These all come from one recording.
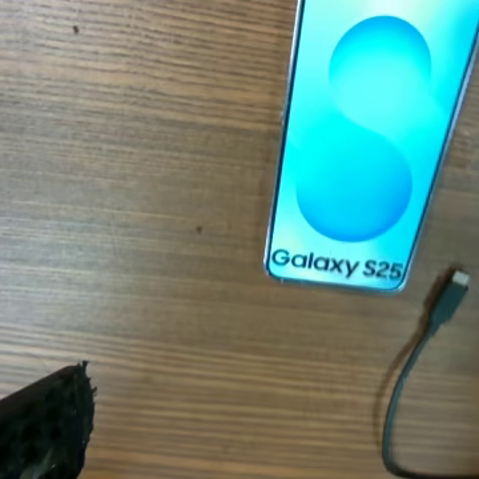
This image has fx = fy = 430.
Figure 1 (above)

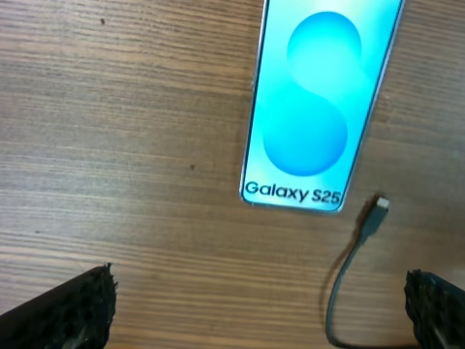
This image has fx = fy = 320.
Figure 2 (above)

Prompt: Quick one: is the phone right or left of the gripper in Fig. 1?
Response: right

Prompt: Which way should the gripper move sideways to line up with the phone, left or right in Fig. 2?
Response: right

